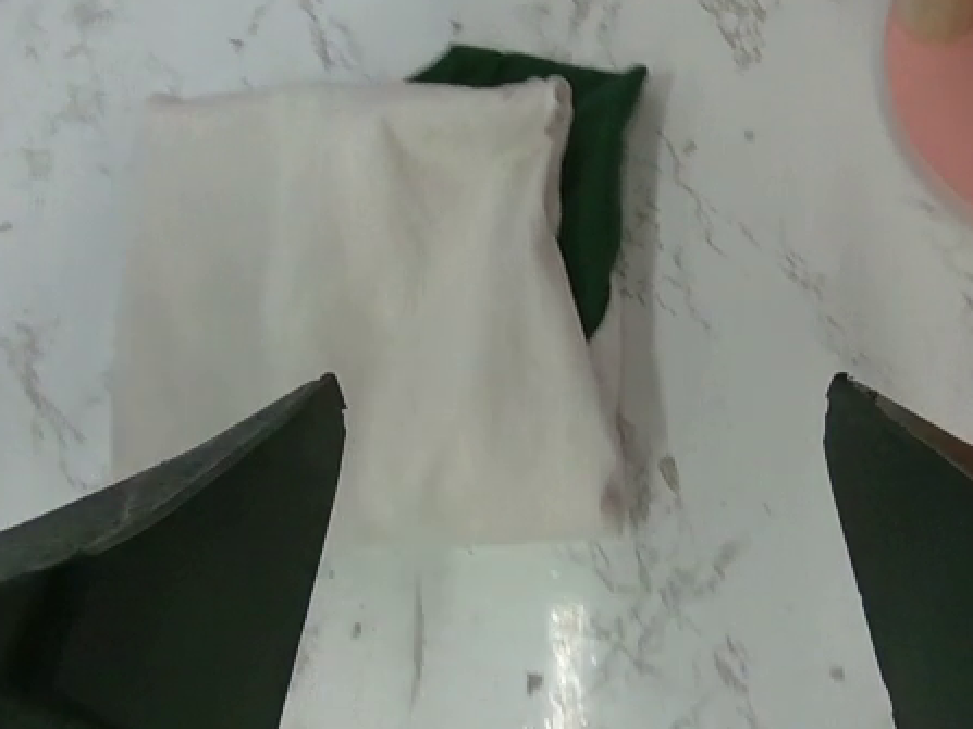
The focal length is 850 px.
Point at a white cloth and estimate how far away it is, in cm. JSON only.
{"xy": [358, 233], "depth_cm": 36.1}
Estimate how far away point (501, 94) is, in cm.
35.6
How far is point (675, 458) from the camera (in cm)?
34.9
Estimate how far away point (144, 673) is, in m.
0.08
